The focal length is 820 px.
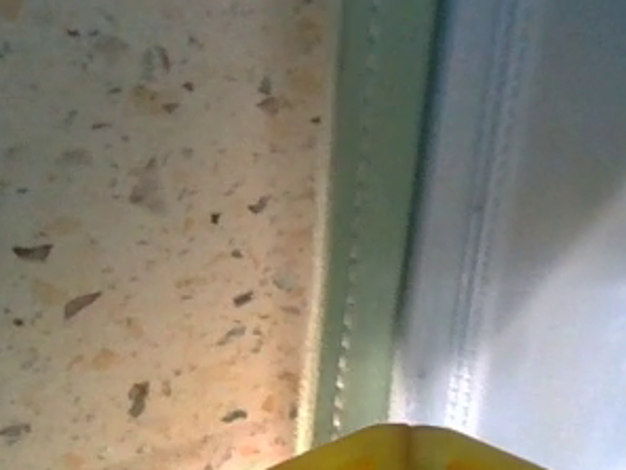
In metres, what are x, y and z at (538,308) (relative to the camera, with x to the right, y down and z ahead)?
(0.030, 0.010, 0.108)

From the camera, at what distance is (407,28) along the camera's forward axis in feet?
0.273

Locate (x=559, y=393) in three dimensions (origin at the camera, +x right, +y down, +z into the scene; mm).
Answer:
(36, 23, 118)

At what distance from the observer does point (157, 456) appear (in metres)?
0.096

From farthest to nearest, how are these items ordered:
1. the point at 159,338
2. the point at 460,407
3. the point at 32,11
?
1. the point at 460,407
2. the point at 159,338
3. the point at 32,11

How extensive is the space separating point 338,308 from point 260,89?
29 millimetres

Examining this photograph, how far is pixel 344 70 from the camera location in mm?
83

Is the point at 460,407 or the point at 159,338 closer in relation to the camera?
the point at 159,338

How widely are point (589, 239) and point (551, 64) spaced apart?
27mm

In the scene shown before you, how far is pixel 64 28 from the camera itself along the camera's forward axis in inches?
2.76

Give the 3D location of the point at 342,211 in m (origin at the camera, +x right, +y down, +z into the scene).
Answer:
(0.003, -0.003, 0.091)

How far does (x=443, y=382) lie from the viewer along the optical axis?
10.6 centimetres

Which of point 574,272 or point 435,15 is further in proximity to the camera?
point 574,272

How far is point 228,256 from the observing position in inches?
3.49

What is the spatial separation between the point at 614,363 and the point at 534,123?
46 millimetres

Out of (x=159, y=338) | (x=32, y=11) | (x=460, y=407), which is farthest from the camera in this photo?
(x=460, y=407)

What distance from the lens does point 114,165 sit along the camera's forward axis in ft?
0.256

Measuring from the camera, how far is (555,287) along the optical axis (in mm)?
108

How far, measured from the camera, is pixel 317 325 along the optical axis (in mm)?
98

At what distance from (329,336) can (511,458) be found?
2.6cm

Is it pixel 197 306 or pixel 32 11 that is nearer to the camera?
pixel 32 11

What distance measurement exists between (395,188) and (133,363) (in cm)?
3.3
